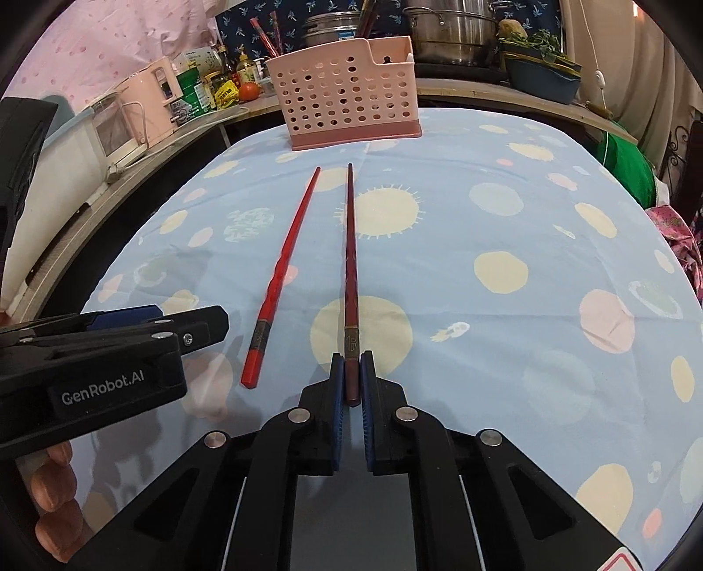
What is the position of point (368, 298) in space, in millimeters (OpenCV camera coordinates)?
(8, 2, 153)

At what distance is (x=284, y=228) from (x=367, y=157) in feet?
0.443

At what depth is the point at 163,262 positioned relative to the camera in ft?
0.736

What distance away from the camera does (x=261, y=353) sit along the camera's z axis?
0.456ft

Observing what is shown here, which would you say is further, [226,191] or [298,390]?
[226,191]

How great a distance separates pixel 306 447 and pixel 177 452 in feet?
0.341

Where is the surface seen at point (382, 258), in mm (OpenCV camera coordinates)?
(18, -23, 171)

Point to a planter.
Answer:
[540,74]

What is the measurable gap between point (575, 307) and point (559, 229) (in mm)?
75

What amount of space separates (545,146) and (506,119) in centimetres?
13.8

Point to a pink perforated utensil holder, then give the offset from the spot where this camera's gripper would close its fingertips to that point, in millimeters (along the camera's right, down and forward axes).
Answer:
[346, 101], offset (-9, -278, 148)

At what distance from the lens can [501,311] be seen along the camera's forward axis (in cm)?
13.1

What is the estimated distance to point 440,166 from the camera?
235 millimetres

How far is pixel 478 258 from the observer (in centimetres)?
15.6

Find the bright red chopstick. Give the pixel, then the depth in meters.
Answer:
[286,263], 0.182 meters

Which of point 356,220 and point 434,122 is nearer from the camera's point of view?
point 356,220

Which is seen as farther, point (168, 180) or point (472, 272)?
point (168, 180)

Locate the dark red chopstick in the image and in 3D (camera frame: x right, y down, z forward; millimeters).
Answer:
[350,263], at (-2, -20, 169)

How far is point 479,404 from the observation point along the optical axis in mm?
105

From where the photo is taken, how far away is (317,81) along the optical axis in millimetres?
258

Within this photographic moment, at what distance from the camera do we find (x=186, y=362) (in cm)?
14.6
